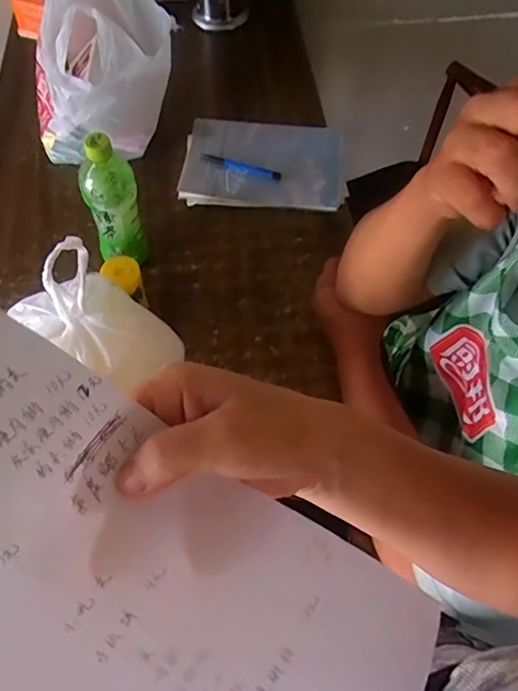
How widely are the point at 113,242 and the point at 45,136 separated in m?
0.285

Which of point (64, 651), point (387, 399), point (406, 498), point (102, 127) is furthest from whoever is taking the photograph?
point (102, 127)

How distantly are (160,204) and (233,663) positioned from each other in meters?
0.705

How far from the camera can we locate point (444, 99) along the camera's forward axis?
3.924 feet

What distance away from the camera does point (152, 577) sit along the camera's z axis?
218 mm

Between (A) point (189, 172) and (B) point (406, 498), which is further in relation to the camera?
(A) point (189, 172)

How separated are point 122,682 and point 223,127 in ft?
2.789

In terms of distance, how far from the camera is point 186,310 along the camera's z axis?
73.8 centimetres

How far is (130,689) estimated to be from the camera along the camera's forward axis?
0.212 metres

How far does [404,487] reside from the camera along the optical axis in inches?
11.61

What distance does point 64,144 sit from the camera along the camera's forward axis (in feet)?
2.724

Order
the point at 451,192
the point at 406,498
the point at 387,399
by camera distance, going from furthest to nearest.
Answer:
the point at 387,399, the point at 451,192, the point at 406,498

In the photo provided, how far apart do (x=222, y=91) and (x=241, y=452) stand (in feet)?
2.939

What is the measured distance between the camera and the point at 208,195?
2.693 ft

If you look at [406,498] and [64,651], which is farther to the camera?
[406,498]

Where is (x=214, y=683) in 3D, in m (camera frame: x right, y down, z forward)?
(-0.018, 0.139, 0.225)

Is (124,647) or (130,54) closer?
(124,647)

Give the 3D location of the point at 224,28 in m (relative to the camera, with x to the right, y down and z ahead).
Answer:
(-0.071, -0.647, 1.051)

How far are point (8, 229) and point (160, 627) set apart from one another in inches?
29.06

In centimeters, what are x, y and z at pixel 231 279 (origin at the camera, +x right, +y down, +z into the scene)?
(-3.9, -9.6, 75.7)

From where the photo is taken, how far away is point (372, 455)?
283mm

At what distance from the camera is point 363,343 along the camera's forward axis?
66.1 centimetres
